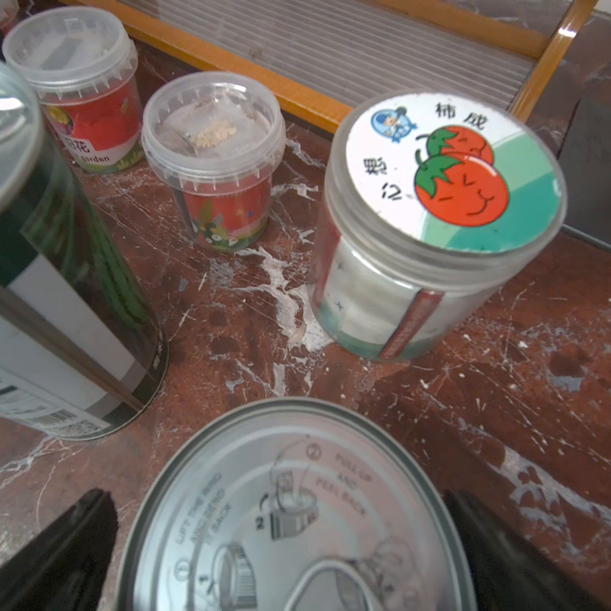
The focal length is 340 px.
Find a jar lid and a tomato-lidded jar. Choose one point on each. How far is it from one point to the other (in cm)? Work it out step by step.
Jar lid: at (455, 172), depth ≈ 12.3 cm
Tomato-lidded jar: at (445, 204), depth ≈ 11.6 cm
Offset across the image ≈ 1.4 cm
Depth offset = 12.3 - 11.6 = 0.7 cm
Total distance = √(offset across the image² + depth offset²) = √(1.4² + 0.7²) = 1.6 cm
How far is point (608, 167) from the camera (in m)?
0.246
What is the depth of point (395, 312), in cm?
13.7
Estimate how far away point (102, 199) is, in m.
0.228
